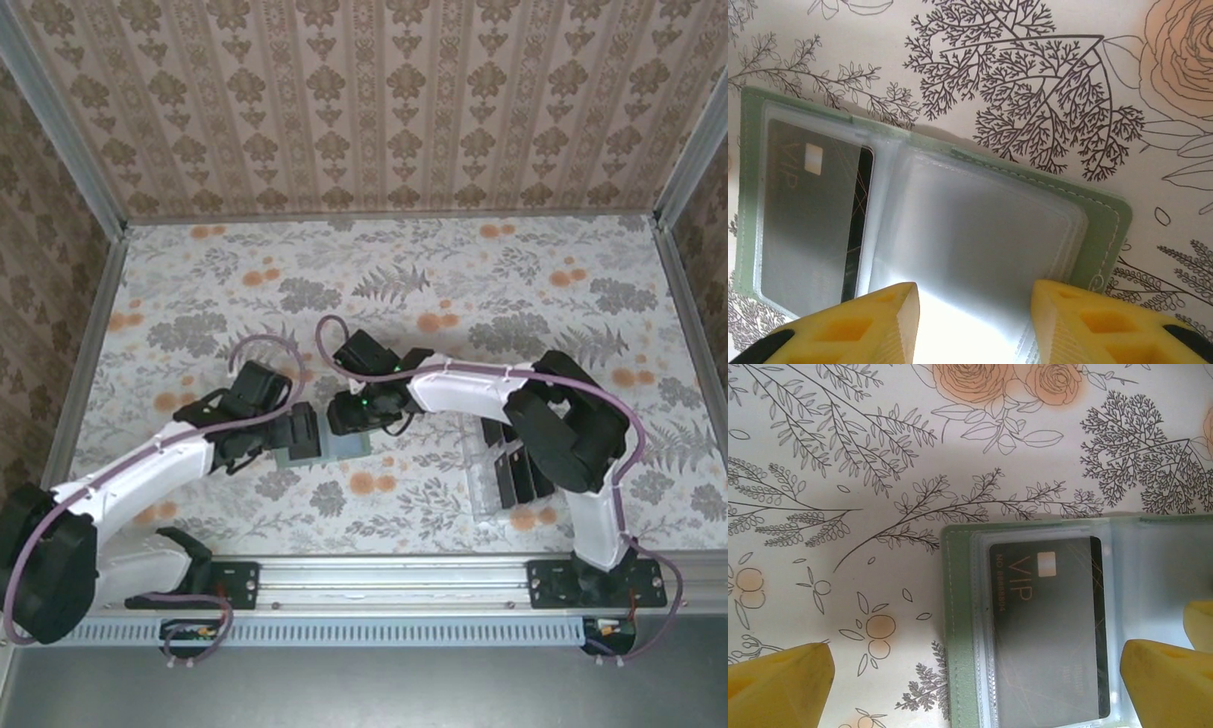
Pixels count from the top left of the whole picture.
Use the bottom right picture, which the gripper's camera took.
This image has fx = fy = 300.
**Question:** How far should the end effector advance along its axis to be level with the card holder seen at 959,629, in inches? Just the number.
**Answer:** 1.3

